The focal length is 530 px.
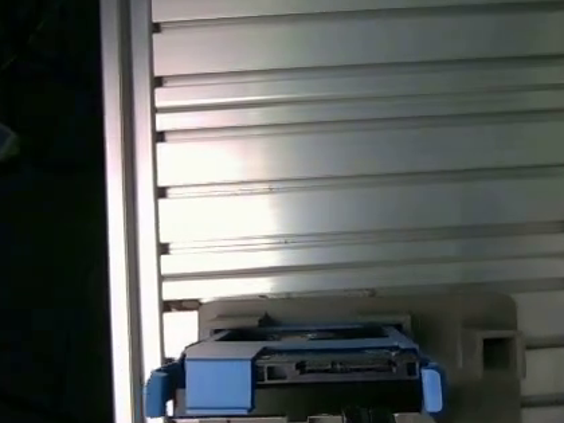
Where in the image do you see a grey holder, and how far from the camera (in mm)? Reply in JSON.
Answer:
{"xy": [494, 345], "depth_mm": 327}

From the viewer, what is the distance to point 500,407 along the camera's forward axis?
13.43 inches

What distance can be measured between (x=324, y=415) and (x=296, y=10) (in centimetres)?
28.8

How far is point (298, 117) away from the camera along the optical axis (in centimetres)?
37.9

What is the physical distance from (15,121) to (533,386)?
4.137 feet

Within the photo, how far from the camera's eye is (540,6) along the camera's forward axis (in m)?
0.370

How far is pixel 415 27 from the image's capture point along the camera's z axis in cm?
37.7

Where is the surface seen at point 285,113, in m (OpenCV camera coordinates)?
(0.003, -0.069, 0.380)

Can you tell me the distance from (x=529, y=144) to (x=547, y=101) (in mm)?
34

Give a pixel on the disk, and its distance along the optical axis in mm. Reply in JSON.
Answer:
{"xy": [308, 371], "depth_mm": 212}

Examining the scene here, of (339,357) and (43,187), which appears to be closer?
(339,357)

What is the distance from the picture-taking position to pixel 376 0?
38.2 centimetres

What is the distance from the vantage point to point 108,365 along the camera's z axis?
3.965ft

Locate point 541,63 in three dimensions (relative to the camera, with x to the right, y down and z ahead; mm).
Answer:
(186, -106, 366)

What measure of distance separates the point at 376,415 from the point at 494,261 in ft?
0.795

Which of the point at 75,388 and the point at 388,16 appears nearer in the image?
the point at 388,16

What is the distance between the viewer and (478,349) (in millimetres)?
308

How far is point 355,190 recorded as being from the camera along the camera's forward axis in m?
0.370

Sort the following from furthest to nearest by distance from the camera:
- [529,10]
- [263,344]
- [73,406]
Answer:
1. [73,406]
2. [529,10]
3. [263,344]
